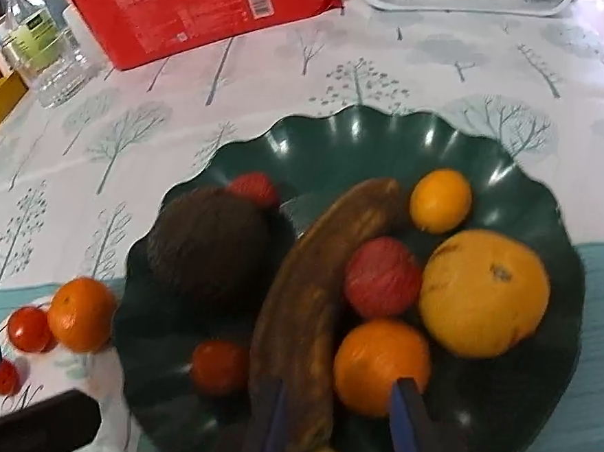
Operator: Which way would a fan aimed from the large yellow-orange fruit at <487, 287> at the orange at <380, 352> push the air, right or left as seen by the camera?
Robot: left
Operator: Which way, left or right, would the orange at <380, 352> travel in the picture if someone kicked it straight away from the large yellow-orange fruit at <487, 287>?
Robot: left
